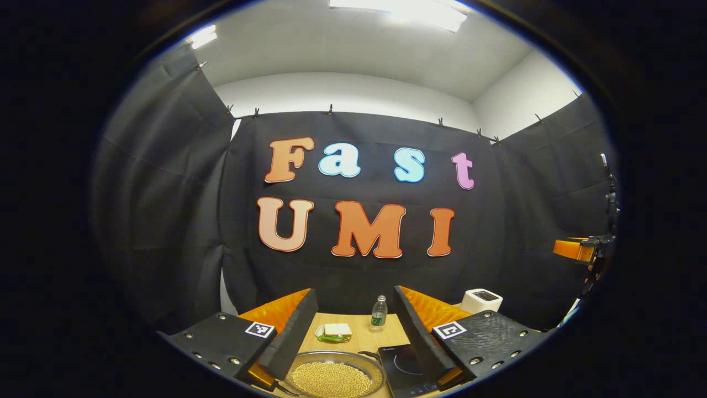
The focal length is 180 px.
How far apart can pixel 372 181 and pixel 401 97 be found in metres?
1.069

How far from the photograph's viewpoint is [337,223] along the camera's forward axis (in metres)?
0.842

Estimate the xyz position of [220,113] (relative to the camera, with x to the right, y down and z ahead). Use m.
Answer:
(-0.789, -0.605, 0.683)

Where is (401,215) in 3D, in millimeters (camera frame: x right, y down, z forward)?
(235, 69, 852)

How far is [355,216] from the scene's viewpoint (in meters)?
0.840

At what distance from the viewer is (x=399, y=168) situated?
883 millimetres

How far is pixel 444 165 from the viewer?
903mm

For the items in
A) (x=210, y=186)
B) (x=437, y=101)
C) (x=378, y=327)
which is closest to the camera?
(x=378, y=327)

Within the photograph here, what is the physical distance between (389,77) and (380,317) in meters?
2.091

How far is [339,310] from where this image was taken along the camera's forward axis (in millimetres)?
788

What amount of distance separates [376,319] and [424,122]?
1211 mm

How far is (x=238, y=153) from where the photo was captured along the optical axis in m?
0.825

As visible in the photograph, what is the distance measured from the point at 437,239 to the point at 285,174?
88.2cm

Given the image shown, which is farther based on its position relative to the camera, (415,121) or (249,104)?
(249,104)

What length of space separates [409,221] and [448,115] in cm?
123.5

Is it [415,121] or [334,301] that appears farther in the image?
[415,121]

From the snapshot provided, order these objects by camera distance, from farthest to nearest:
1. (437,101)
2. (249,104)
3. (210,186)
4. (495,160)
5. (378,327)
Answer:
(437,101) > (249,104) > (495,160) > (210,186) > (378,327)

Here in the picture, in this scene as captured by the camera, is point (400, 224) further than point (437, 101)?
No

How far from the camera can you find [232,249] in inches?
30.48

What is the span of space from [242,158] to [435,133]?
1.164 m

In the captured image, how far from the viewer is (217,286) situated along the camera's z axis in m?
0.630

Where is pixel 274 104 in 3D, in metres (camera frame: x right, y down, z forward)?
(-0.661, -0.937, 1.149)

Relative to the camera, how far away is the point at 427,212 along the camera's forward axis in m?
0.863
